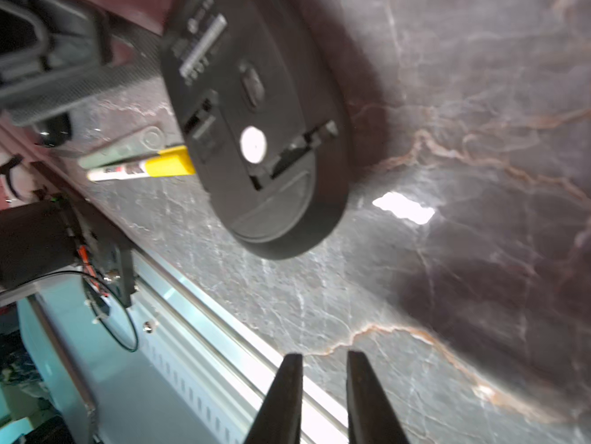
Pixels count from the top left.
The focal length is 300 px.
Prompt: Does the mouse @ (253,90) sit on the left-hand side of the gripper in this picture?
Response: yes

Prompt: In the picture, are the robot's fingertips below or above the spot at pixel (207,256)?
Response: below

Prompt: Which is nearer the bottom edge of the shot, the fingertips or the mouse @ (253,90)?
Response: the fingertips

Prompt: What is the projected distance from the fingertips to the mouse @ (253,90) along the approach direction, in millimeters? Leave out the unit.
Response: 31

